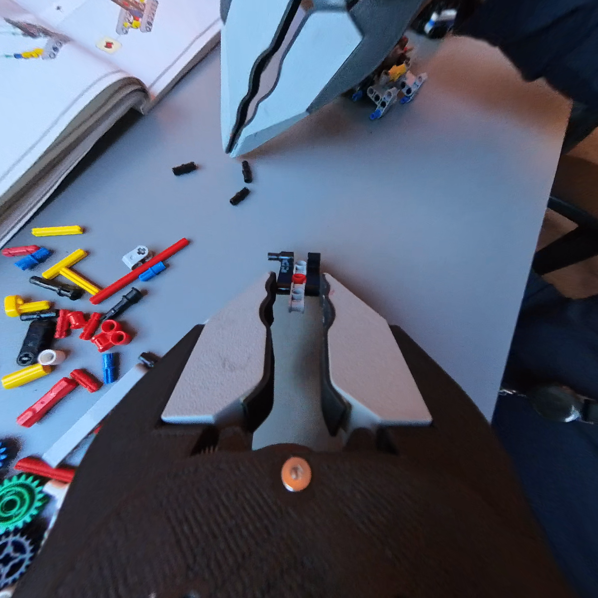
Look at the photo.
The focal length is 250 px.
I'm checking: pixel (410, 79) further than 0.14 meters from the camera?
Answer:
yes
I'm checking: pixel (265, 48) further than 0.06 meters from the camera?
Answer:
yes
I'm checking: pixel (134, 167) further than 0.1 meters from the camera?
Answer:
yes
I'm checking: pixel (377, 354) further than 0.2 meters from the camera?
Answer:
no
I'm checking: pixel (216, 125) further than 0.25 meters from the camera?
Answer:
no
